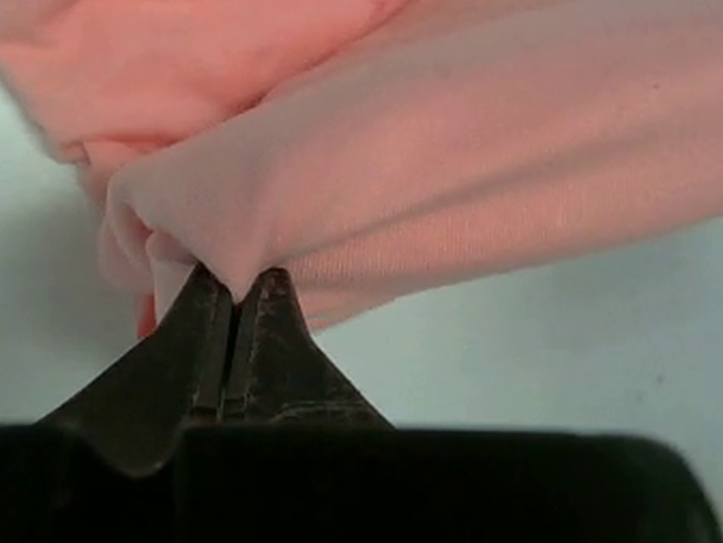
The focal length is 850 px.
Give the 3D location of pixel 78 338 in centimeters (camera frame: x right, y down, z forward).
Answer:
(-10.7, 2.5, 31.4)

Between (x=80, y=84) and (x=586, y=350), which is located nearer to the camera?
(x=80, y=84)

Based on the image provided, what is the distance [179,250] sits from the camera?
0.137 m

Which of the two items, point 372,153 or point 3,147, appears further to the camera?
point 3,147

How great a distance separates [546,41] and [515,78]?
1.5 cm

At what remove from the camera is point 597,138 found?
0.168 metres

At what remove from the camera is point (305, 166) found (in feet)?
0.465

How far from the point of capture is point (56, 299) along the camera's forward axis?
0.307 meters

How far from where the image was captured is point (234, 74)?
30.0 cm

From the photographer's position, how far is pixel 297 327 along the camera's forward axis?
0.366 feet

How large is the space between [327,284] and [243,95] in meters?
0.174

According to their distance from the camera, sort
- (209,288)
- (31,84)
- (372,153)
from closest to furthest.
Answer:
(209,288) < (372,153) < (31,84)

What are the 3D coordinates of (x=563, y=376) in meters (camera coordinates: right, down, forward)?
(0.096, 0.050, 0.425)

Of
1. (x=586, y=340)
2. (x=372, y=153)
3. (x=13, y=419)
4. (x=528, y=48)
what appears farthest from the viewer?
(x=586, y=340)

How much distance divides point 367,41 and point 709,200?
16.7cm

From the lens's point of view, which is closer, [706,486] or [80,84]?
[80,84]

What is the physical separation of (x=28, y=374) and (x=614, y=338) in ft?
0.914

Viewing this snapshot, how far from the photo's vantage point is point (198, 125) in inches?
11.59

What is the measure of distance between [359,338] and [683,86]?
21.6 centimetres

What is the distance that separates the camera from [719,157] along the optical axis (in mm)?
181

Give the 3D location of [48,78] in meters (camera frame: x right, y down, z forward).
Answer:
(-0.107, -0.066, 0.276)

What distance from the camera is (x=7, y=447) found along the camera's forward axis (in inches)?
1.37

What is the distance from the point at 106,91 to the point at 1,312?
9.0 centimetres
